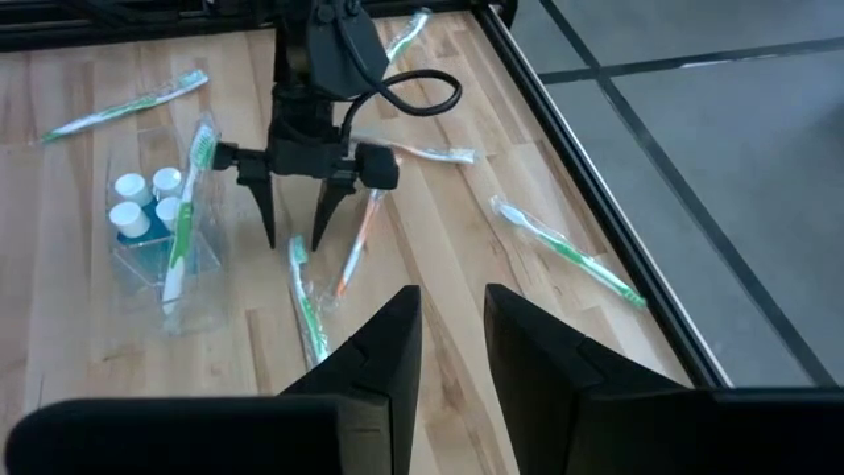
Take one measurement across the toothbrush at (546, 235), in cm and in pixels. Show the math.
Real size ≈ 19.9 cm
Opposite edges: (492, 199), (646, 302)
Apparent size = √((646 − 492)² + (302 − 199)²) = 185 px
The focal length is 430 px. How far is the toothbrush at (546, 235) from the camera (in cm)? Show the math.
Depth = focal length × real size ÷ apparent size = 430 × 19.9 ÷ 185 = 46.3 cm
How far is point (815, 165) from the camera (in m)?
1.872
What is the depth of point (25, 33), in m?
0.523
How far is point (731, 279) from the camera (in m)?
1.519
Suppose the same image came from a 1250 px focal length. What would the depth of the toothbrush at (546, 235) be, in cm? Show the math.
Depth = focal length × real size ÷ apparent size = 1250 × 19.9 ÷ 185 = 134.5 cm
